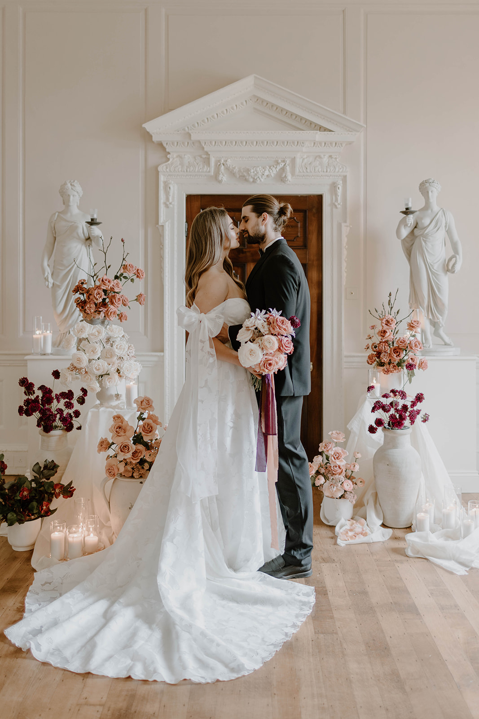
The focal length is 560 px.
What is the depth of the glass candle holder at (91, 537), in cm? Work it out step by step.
Edge pixels: (91, 514), (91, 553)
Real span ≈ 21.4 cm
Span in pixels = 553 - 514 = 39 px
Depth = focal length * real span / span in pixels = 560 * 21.4 / 39 = 307.3 cm
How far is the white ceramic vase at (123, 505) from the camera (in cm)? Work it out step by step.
Edge pixels: (142, 478), (111, 543)
Real span ≈ 39.2 cm
Span in pixels = sqrt((142 - 111)^2 + (543 - 478)^2) = 72 px
Depth = focal length * real span / span in pixels = 560 * 39.2 / 72 = 304.9 cm
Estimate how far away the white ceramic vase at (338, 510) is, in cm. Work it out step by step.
Edge pixels: (320, 510), (353, 510)
Real span ≈ 21.7 cm
Span in pixels = 353 - 320 = 33 px
Depth = focal length * real span / span in pixels = 560 * 21.7 / 33 = 368.2 cm
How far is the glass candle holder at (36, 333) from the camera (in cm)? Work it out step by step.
Edge pixels: (37, 316), (37, 354)
Real span ≈ 29.9 cm
Span in pixels = 354 - 316 = 38 px
Depth = focal length * real span / span in pixels = 560 * 29.9 / 38 = 440.6 cm
